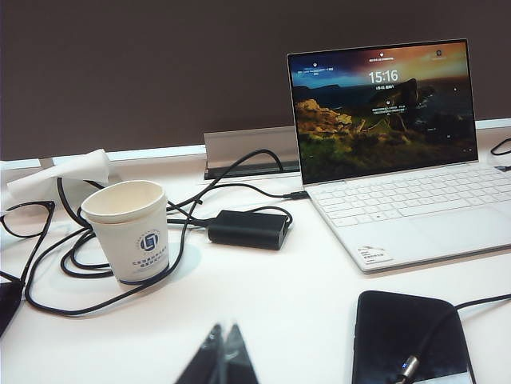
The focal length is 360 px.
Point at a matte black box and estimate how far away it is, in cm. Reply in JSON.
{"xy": [248, 229], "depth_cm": 42.5}
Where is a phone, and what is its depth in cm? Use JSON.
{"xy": [399, 337], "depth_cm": 28.3}
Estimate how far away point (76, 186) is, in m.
0.544
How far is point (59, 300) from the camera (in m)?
0.364
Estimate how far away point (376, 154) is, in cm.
56.7
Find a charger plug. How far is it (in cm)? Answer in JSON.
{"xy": [409, 367], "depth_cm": 25.1}
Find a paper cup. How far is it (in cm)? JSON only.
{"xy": [132, 232], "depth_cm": 33.1}
